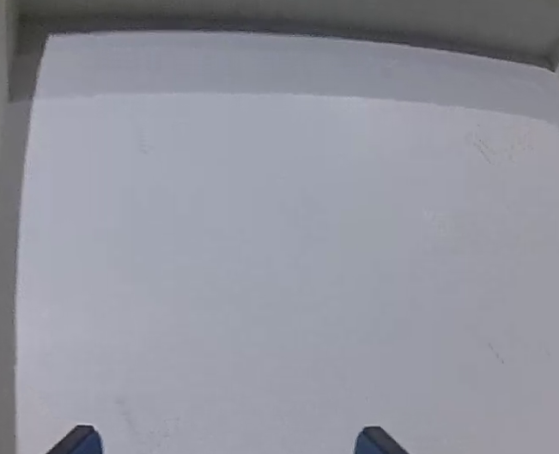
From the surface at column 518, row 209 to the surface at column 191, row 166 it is 15.6 cm.
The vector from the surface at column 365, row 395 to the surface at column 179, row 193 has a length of 10.8 cm.
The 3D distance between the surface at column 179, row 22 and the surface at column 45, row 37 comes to 6.6 cm.
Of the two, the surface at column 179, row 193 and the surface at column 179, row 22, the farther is the surface at column 179, row 22.
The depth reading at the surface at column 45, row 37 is 28.5 cm.
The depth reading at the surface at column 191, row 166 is 26.4 cm.
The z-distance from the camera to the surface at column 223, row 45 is 30.6 cm.
